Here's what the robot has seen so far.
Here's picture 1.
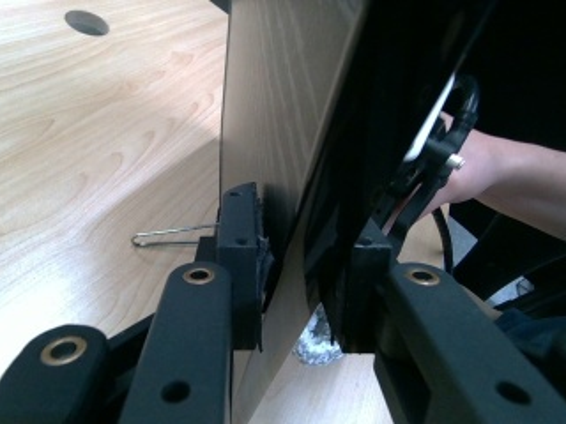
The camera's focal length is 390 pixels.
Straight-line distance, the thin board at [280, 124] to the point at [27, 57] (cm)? My estimate is 38.4 centimeters.
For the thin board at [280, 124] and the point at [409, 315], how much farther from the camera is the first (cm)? The thin board at [280, 124] is farther by 2.9 centimeters.
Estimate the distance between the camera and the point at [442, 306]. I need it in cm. Approximately 6.9 centimeters.
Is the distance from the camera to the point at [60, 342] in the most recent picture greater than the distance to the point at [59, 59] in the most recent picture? nope
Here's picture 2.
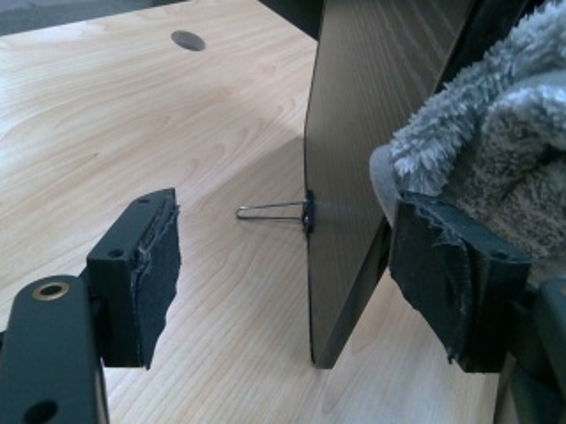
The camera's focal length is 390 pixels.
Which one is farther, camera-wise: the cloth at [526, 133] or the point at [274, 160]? Looks like the point at [274, 160].
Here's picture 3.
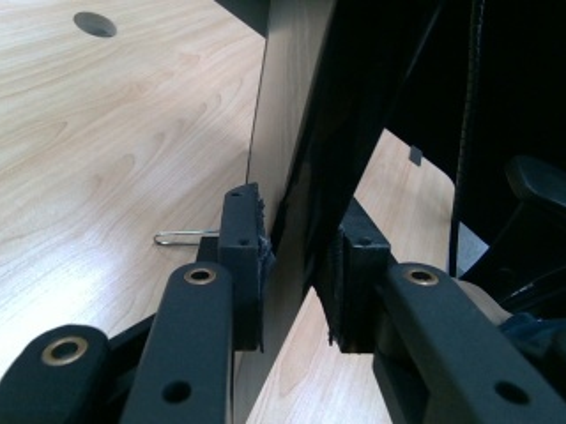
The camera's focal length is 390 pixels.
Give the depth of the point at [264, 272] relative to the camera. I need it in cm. 9.1 centimeters, roughly.
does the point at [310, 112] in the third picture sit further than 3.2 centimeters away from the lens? yep
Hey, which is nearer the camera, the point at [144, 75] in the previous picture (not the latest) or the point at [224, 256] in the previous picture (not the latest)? The point at [224, 256] in the previous picture (not the latest) sits closer.
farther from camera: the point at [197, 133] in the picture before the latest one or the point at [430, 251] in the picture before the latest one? That's the point at [197, 133] in the picture before the latest one.
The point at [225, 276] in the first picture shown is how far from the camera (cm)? Somewhere near 7.5 centimeters.
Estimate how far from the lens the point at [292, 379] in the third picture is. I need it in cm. Estimated at 29.8 centimeters.
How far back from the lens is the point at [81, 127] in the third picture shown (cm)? 33.7 centimeters from the camera.
